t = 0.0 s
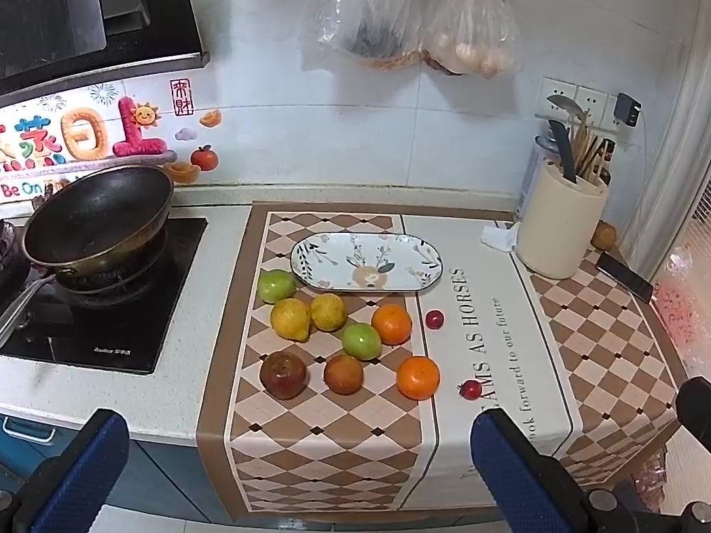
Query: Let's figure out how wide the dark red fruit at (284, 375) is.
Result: Probably around 0.065 meters.
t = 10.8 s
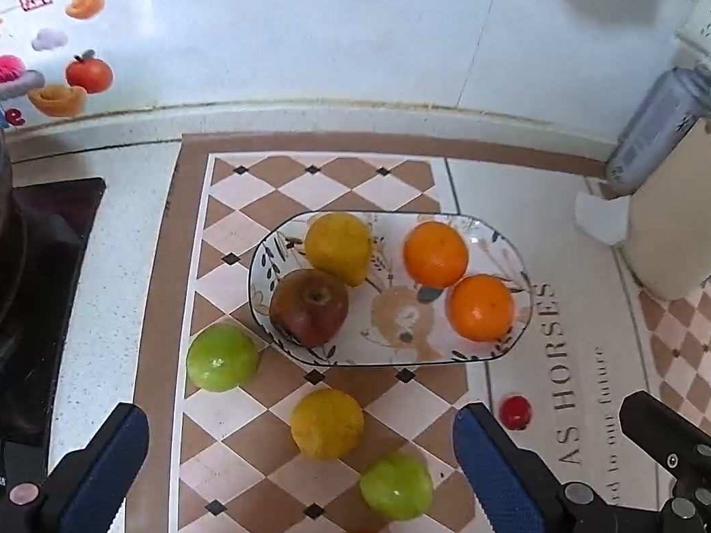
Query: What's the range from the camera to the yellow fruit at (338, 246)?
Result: 0.354 meters from the camera.
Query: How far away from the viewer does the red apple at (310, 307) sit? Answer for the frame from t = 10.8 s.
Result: Estimated at 0.327 meters.
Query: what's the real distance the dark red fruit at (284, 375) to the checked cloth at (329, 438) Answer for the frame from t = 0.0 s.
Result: Around 0.106 meters, point to point.
